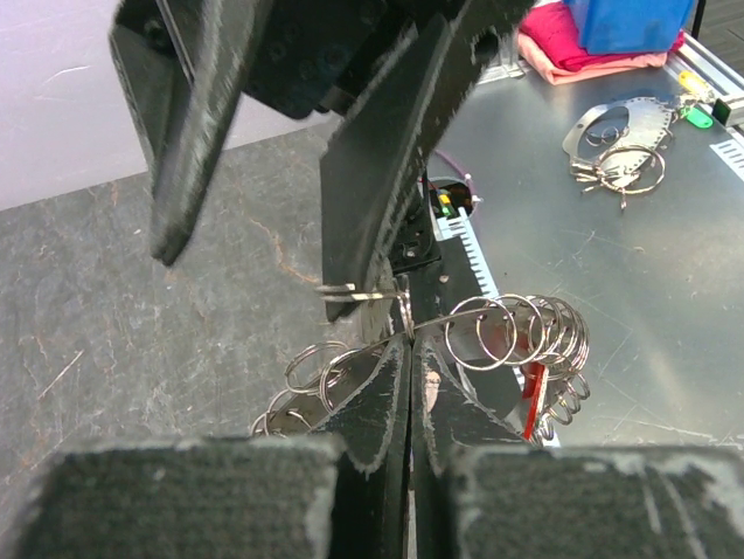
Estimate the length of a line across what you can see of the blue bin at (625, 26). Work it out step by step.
Actual span: about 15.2 cm
Opposite edges: (578, 27), (681, 27)
Span in pixels = 681 - 578 = 103 px
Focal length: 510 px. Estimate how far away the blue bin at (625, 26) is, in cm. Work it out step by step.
Depth = focal length * actual span / span in pixels = 510 * 15.2 / 103 = 75.3 cm
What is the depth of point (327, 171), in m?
0.155
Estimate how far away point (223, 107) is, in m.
0.101
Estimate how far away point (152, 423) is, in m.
0.534
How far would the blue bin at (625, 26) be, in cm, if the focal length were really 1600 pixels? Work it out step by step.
Depth = focal length * actual span / span in pixels = 1600 * 15.2 / 103 = 236.1 cm
